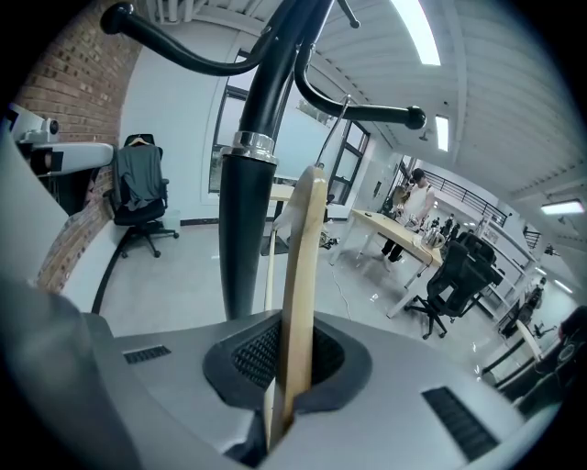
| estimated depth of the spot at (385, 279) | 1.7 m |
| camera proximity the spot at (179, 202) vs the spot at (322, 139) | the spot at (179, 202) |
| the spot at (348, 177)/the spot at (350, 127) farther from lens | the spot at (348, 177) |
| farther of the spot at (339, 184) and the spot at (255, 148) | the spot at (339, 184) |
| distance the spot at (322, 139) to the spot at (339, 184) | 1.3 m |
